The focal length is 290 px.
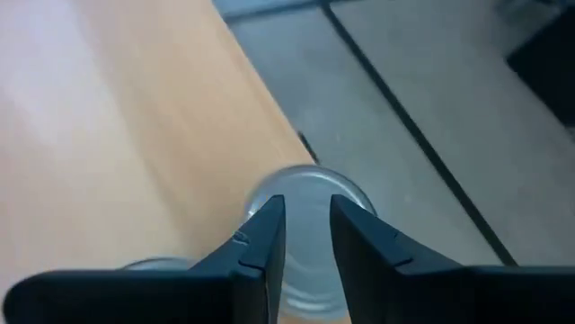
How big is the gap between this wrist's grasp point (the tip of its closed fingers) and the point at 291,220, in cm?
5.3

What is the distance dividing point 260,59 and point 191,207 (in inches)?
56.06

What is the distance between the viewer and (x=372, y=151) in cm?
142.6

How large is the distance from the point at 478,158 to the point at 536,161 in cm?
41.7

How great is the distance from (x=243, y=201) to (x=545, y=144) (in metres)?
2.21

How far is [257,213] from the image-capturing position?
8.8 cm

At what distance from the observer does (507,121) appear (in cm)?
173.8

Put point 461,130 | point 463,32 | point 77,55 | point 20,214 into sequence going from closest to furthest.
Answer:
point 20,214 → point 77,55 → point 461,130 → point 463,32

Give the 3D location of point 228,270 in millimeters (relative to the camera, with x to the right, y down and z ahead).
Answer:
(-12, 21, 58)

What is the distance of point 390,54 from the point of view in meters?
1.73

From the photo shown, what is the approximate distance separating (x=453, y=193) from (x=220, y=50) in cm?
149.8

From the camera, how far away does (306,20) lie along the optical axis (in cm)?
169.5

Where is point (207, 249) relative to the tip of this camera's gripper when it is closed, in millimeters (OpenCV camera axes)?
(-60, 35, 72)

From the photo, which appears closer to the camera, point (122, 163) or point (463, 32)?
point (122, 163)

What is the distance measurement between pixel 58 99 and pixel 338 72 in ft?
4.97

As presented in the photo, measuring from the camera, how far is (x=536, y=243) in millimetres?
1445

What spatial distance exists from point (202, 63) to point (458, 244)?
146.0cm

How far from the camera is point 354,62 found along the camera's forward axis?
1.64 m

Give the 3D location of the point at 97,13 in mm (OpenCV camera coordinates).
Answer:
(-154, -120, 235)

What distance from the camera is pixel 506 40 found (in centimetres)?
205.8

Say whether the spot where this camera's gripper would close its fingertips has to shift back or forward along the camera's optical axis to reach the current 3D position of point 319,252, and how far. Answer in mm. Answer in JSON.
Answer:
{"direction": "forward", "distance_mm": 48}

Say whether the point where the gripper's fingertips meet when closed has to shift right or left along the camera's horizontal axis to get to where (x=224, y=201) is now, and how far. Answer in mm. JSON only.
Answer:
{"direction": "left", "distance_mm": 53}

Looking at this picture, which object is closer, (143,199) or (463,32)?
(143,199)

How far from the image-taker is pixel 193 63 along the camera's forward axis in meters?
0.23

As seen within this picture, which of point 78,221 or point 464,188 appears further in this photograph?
point 464,188

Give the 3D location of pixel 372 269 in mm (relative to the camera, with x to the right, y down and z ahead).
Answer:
(20, 25, 68)

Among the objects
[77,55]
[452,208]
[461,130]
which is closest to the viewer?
[77,55]
